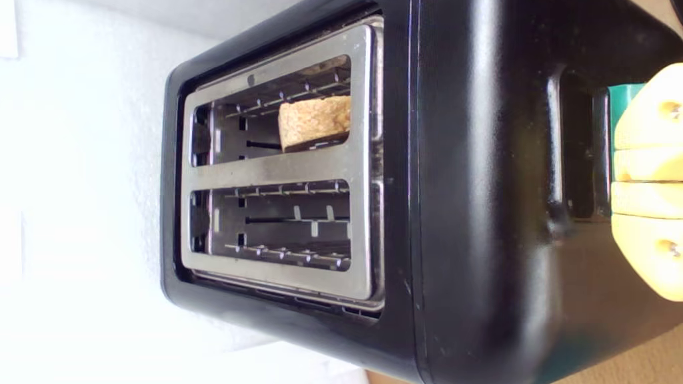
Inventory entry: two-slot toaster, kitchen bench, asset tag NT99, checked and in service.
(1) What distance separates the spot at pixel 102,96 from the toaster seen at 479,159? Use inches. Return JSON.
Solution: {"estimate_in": 20.1}
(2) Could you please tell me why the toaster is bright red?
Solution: The toaster is actually black, not bright red.
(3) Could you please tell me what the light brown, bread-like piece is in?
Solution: A slot of the toaster
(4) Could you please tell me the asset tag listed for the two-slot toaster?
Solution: NT99
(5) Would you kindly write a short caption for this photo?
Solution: Black toaster seen from a gripper camera
